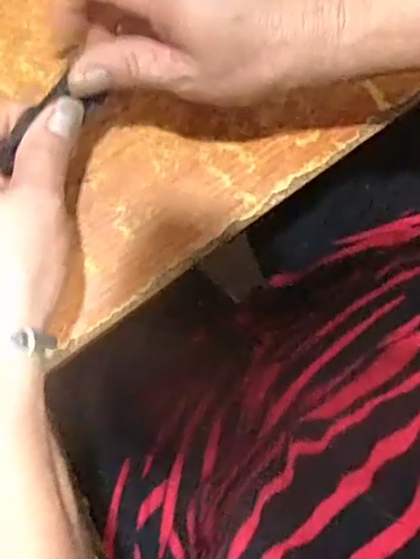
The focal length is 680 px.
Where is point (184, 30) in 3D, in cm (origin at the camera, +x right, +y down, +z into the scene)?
(-1.0, -10.5, 27.9)

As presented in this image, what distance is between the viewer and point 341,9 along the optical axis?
0.926 ft

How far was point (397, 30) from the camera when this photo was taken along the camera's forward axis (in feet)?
0.919

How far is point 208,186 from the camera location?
359mm

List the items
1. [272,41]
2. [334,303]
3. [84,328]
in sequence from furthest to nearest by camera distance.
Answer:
[334,303] → [84,328] → [272,41]

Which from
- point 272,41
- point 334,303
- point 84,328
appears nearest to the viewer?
point 272,41

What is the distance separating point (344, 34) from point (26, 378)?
18.9cm

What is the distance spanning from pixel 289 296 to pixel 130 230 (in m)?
0.145

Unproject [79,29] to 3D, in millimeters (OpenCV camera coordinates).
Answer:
(-60, -115, 301)

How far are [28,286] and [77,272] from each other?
8.2 cm

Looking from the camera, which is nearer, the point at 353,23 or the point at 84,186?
the point at 353,23

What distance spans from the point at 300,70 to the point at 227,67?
0.031 m

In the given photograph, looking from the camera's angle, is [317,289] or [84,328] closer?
[84,328]

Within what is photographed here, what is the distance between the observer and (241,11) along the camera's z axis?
0.896 ft

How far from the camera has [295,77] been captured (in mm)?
289

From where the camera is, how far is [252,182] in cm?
36.5

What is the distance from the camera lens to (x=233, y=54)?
0.282 m

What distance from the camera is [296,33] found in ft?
0.918

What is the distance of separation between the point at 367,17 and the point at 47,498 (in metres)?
0.227

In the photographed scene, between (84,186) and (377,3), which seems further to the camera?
(84,186)

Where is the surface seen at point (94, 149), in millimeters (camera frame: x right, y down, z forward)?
(-62, -70, 361)

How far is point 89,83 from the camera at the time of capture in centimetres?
29.8

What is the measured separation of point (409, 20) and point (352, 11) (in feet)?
0.075
